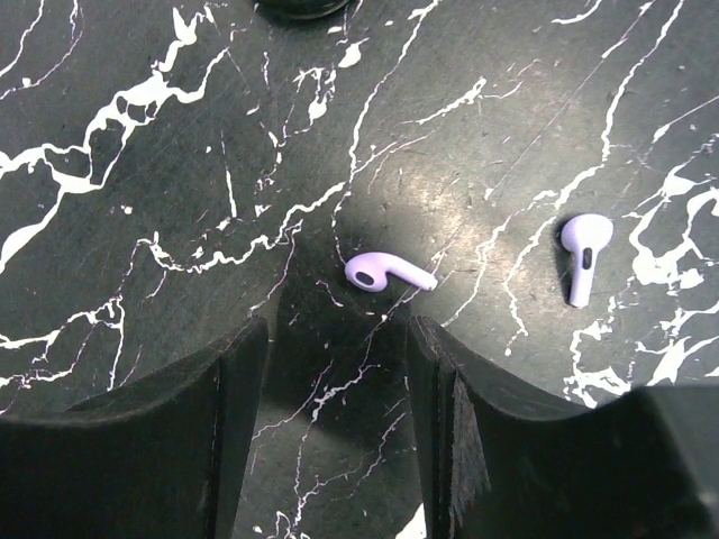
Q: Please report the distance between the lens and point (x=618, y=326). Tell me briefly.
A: The distance between the lens and point (x=618, y=326) is 0.161 meters.
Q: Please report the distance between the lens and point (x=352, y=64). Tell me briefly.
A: The distance between the lens and point (x=352, y=64) is 0.158 meters.
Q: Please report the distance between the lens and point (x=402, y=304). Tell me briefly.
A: The distance between the lens and point (x=402, y=304) is 0.165 meters.
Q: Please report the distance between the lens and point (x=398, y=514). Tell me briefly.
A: The distance between the lens and point (x=398, y=514) is 0.173 meters.
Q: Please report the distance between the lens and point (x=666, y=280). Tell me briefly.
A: The distance between the lens and point (x=666, y=280) is 0.159 meters.
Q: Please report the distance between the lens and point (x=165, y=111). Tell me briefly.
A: The distance between the lens and point (x=165, y=111) is 0.164 meters.
